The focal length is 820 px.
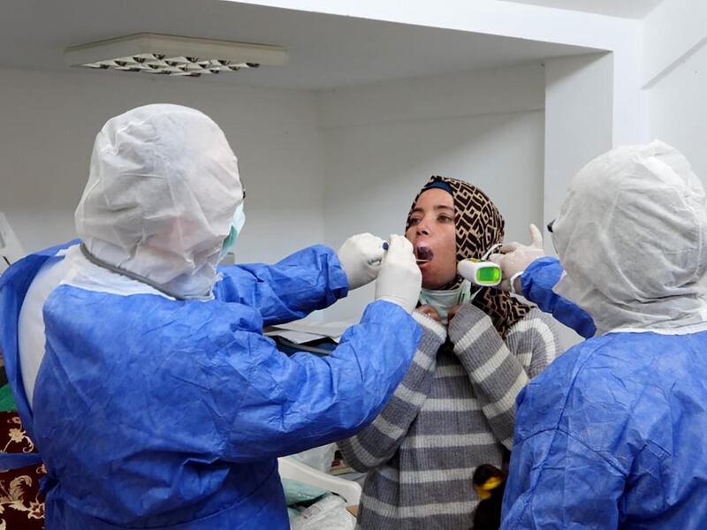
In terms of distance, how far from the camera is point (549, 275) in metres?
1.30

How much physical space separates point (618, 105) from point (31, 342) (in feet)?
4.06

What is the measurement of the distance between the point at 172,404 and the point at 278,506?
0.26 metres

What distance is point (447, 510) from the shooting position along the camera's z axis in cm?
126

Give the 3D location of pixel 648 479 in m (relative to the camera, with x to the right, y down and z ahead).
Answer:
(0.31, 0.23, 0.88)

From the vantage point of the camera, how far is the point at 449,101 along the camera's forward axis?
203 cm

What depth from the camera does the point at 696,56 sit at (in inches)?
65.6

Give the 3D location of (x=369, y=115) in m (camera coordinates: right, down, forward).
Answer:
(0.04, -0.41, 2.25)

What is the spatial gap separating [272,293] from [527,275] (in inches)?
16.4

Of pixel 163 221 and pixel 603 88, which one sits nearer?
pixel 163 221

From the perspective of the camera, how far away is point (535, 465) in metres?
0.92

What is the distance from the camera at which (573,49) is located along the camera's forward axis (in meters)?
1.67

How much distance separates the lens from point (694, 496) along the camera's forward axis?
0.87 metres

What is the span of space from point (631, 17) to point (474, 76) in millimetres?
393

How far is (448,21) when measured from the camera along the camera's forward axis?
144 cm

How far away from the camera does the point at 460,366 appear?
1.33 m

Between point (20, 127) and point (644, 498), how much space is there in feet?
5.30

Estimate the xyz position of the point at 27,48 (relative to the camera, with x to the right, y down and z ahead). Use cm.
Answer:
(-64, -43, 163)

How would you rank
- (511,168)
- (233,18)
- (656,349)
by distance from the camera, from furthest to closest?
(511,168) → (233,18) → (656,349)

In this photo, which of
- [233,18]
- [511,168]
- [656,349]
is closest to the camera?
[656,349]

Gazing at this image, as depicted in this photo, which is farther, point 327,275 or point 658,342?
point 327,275

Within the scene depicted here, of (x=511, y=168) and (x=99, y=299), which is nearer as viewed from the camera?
(x=99, y=299)

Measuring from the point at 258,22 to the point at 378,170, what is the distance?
3.17 ft
